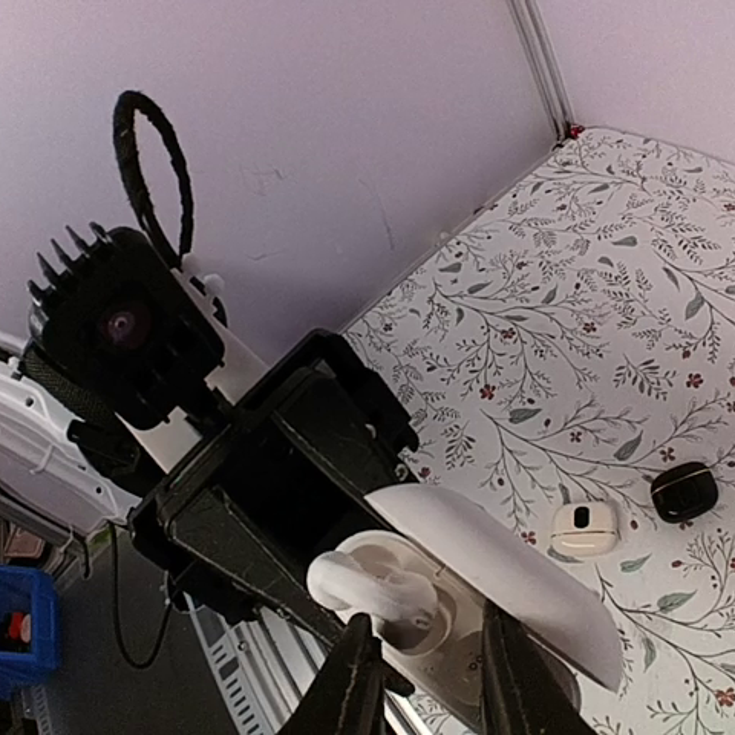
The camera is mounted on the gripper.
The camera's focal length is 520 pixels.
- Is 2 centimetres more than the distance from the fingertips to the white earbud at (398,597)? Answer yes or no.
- yes
